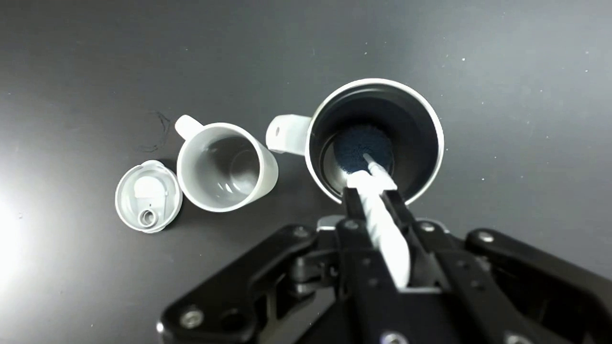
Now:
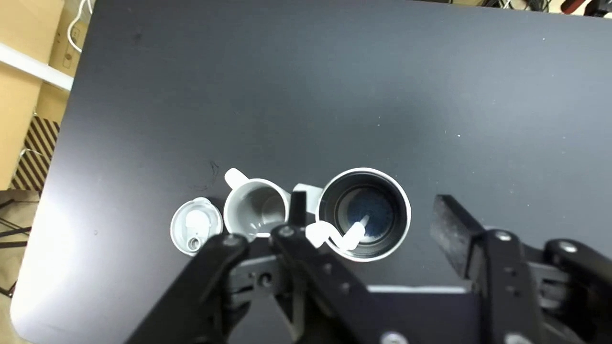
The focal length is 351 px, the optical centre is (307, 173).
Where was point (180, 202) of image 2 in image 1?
[126, 168]
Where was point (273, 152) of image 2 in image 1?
[237, 96]
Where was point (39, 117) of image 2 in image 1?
out of view
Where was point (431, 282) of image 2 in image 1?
hidden
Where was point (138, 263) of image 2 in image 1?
[80, 247]
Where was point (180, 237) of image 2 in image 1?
[129, 210]
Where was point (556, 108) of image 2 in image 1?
[577, 16]
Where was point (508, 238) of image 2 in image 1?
on the gripper
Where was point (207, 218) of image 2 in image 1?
[162, 185]
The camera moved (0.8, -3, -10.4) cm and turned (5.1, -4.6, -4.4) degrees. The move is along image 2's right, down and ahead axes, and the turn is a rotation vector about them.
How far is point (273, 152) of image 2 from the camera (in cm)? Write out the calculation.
In image 1: (237, 96)
Lens distortion: small
Without the rotation = (237, 96) rotated by (-5.1, 4.6, 4.4) degrees = (271, 125)
Parallax in y = 125 − 152 = -27 px
Pixels from centre = 125 − 173 = -48 px
Depth = (focal length × move down − pixels from centre × move ahead) / parallax = (351 × (-3) − (-48) × (-10.4)) / (-27) = (-1053 − 499.2) / (-27) = -1552.2 / (-27) = 57.5 cm
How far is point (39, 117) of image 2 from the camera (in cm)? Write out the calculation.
In image 1: out of view, so can't triangulate
Depth by eye ≈ 139.5 cm
